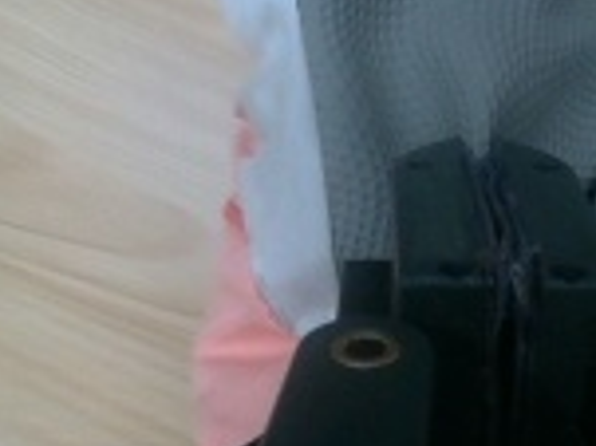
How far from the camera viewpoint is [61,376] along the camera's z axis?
18.0cm

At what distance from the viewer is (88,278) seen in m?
0.188

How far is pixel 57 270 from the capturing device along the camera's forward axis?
189mm

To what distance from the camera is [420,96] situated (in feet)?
0.490

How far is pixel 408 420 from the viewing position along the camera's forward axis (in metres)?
0.065

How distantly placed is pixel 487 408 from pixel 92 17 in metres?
0.162

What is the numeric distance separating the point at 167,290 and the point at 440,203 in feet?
0.330

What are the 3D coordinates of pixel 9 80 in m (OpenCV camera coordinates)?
(-0.067, -0.034, 0.209)

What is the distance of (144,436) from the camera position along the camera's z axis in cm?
17.4

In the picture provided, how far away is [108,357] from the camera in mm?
180

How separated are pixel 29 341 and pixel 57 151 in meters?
0.043

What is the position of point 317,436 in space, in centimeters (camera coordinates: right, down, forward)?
(0.2, 1.5, 6.4)

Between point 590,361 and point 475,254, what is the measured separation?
15mm

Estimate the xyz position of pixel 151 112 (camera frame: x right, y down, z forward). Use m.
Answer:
(-0.033, -0.026, 0.201)

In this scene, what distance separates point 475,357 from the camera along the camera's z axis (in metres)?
0.080

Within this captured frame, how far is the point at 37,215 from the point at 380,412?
5.68 inches

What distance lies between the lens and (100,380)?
0.587ft

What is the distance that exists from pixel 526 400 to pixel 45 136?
5.92 inches
